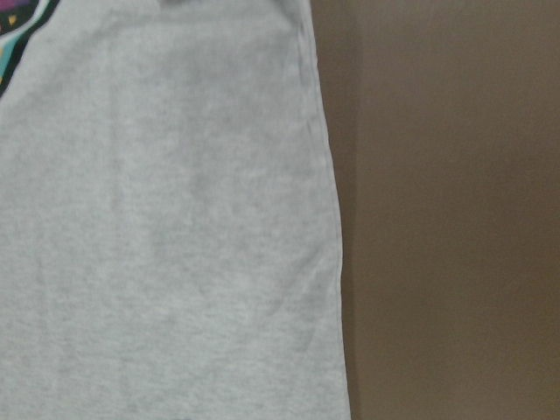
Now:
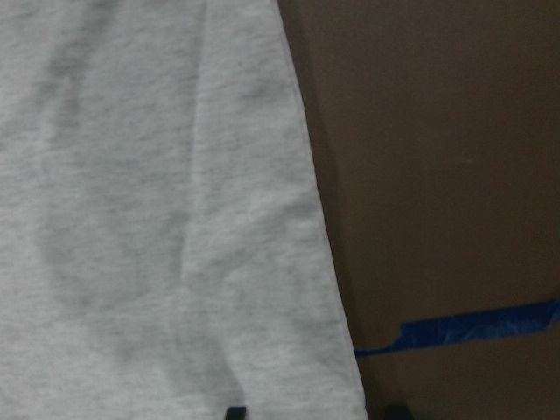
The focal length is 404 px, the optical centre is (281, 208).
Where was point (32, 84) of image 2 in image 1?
[188, 373]
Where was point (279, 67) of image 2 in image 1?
[340, 407]
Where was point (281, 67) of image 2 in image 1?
[341, 408]
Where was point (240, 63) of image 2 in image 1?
[316, 398]
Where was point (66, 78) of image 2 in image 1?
[210, 375]
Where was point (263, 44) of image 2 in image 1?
[332, 392]
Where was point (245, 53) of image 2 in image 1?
[321, 394]
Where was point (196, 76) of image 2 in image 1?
[289, 397]
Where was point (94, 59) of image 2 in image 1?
[229, 370]
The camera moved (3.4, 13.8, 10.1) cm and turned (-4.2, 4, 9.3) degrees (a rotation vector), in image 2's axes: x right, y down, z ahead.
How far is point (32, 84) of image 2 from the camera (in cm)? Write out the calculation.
In image 1: (188, 373)
Lens distortion: small
With the camera's turn undone = (188, 373) rotated by (4.2, -4, -9.3) degrees = (186, 357)
Disparity in y = 357 - 84 = 273 px
Pixels from centre = 357 - 208 = 149 px
Depth = (focal length * move down - pixels from centre * move ahead) / disparity = (404 * 13.8 - 149 * 10.1) / 273 = (5575.2 - 1504.9) / 273 = 4070.3 / 273 = 14.9 cm
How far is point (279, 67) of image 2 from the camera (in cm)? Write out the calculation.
In image 1: (340, 407)
Lens distortion: small
With the camera's turn undone = (340, 407) rotated by (4.2, -4, -9.3) degrees = (338, 361)
Disparity in y = 361 - 67 = 294 px
Pixels from centre = 361 - 208 = 153 px
Depth = (focal length * move down - pixels from centre * move ahead) / disparity = (404 * 13.8 - 153 * 10.1) / 294 = (5575.2 - 1545.3) / 294 = 4029.9 / 294 = 13.7 cm
